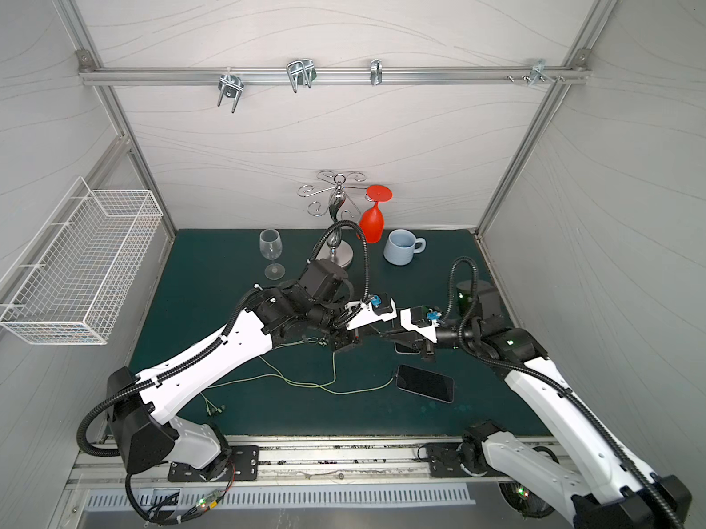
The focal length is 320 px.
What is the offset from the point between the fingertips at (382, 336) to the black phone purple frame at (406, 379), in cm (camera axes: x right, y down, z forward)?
10.4, 16.2, 19.6
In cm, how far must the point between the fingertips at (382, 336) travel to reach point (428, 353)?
10.5
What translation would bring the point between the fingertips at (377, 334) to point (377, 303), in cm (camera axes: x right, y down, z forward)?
-2.1, -7.9, -11.3
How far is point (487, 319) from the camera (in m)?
0.570
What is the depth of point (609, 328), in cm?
74.0
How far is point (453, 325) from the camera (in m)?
0.619
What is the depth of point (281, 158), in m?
1.040
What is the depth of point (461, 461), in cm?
74.7
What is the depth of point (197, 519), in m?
0.672
